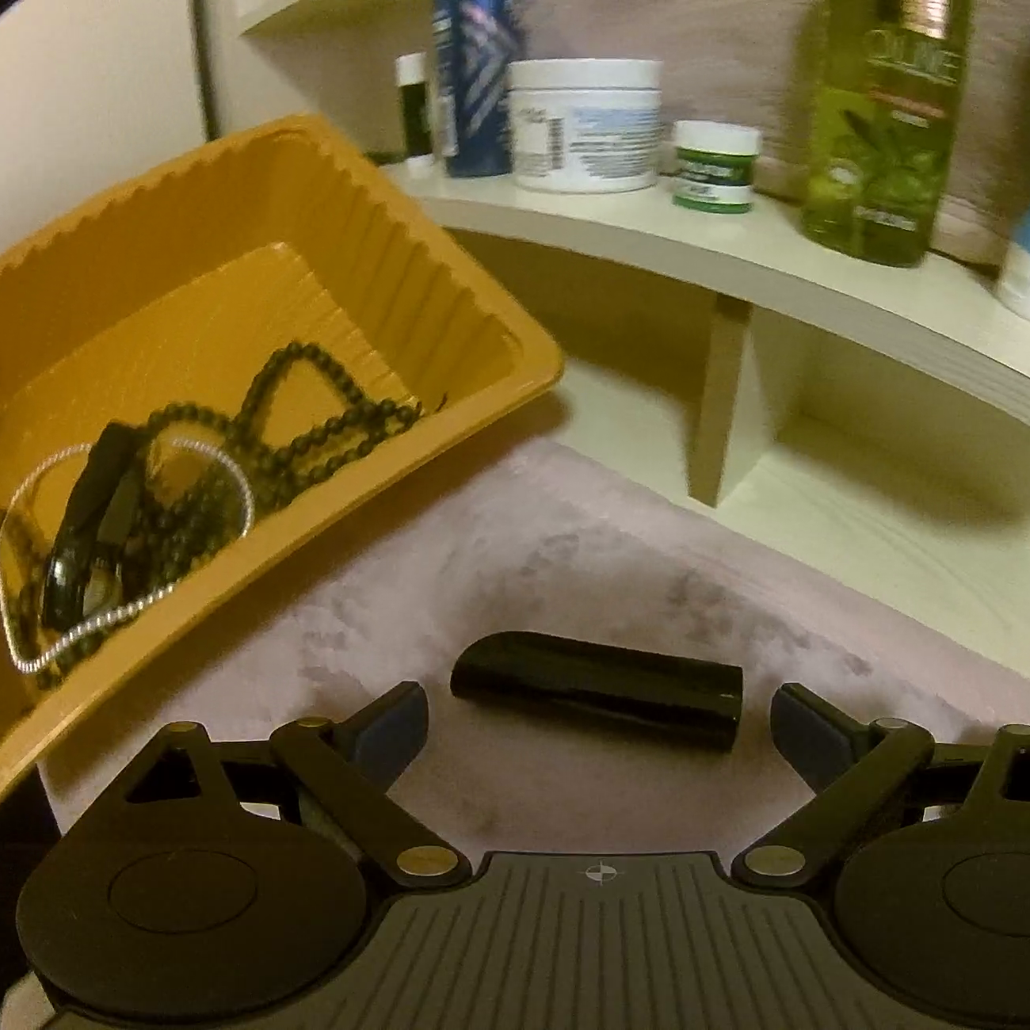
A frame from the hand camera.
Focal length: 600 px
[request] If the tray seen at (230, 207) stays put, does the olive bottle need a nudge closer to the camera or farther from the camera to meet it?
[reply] Farther.
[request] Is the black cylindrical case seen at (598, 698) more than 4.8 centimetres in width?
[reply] No.
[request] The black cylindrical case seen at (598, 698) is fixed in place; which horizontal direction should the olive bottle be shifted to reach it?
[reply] Left.
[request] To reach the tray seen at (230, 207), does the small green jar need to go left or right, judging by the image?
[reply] Left.
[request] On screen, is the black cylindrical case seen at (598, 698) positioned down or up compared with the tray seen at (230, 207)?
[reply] Down.
